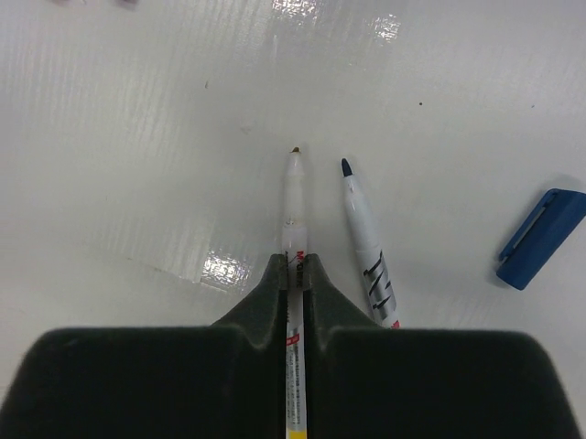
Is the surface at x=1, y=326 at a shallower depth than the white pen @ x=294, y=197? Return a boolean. False
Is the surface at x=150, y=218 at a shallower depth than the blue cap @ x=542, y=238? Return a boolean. False
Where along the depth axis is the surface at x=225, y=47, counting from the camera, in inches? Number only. 5.5
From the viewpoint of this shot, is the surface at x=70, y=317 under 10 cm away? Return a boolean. False
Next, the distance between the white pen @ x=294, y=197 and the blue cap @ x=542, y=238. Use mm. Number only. 94
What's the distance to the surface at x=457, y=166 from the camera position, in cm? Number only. 13.7
